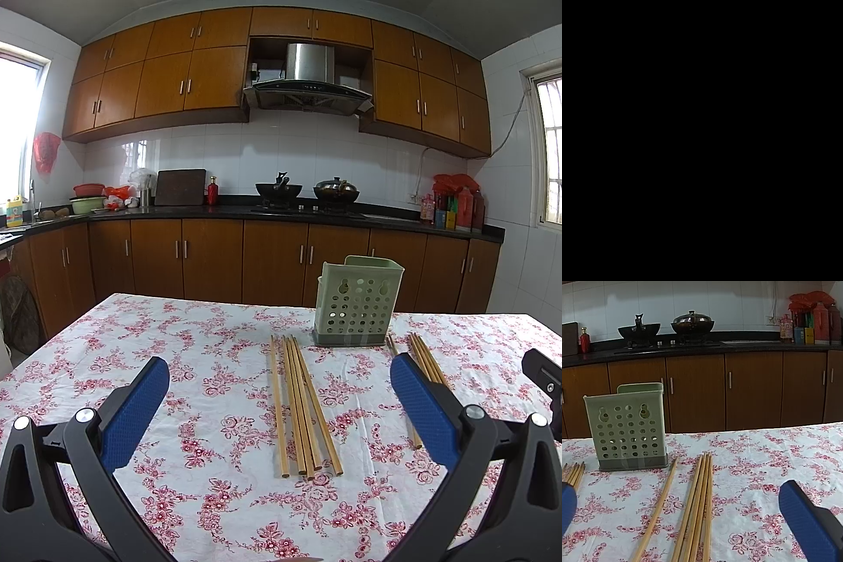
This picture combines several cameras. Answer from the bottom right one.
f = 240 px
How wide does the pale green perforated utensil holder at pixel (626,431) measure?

My estimate is 12.8 cm.

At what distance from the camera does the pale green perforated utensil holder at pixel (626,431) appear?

Approximately 40.2 cm.

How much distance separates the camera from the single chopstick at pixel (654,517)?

29.6 cm.

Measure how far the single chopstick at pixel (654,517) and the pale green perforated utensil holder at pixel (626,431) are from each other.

Somewhere around 16.0 cm.

